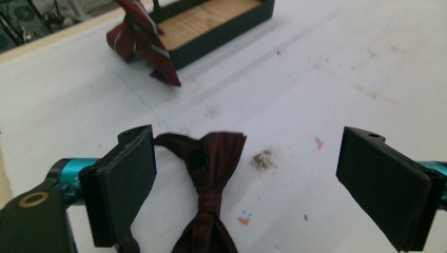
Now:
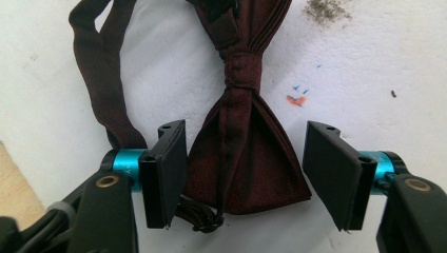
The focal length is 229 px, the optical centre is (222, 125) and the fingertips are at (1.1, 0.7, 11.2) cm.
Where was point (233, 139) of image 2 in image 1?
[200, 246]
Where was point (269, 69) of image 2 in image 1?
[227, 199]
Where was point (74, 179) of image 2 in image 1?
out of view
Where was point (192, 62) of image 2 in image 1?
[178, 193]
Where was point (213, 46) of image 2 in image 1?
[193, 183]
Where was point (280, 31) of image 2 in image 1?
[235, 174]
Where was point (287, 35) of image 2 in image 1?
[239, 177]
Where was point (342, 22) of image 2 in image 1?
[272, 170]
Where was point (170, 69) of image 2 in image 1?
[163, 196]
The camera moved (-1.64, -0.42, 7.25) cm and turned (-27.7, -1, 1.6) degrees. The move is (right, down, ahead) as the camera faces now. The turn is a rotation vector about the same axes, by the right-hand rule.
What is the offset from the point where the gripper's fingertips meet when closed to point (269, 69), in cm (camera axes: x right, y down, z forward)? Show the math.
Match in image 1: (227, 199)
Lens distortion: small
Without the rotation = (227, 199) rotated by (27.7, 1, -1.6) degrees = (231, 85)
Disparity in x = 231 - 269 = -38 px
Pixels from centre = 231 - 222 = 9 px
Depth = (focal length · move right - pixels from centre · move ahead) / disparity = (229 · (-1.64) - 9 · 7.25) / (-38) = (-375.56 - 65.25) / (-38) = -440.81 / (-38) = 11.6 cm
Right of the camera = (x - centre x) · depth / focal length = (269 - 222) · 11.6 / 229 = 2.4 cm
Down from the camera = (y - centre y) · depth / focal length = (69 - 125) · 11.6 / 229 = -2.8 cm
Offset = (right, down, depth) - fingertips = (2.4, -2.8, 11.6) - (1.1, 0.7, 11.2) = (1.3, -3.5, 0.4) cm
Between the fingers? no
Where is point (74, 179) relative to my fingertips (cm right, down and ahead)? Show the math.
Match in image 1: out of view, so can't triangulate
Estimated depth ≈ 11.8 cm
Right of the camera = (x - centre x) · depth / focal length = (74 - 222) · 11.8 / 229 = -7.6 cm
Down from the camera = (y - centre y) · depth / focal length = (179 - 125) · 11.8 / 229 = 2.8 cm
Offset = (right, down, depth) - fingertips = (-7.6, 2.8, 11.8) - (1.1, 0.7, 11.2) = (-8.7, 2.1, 0.6) cm
Between the fingers? no
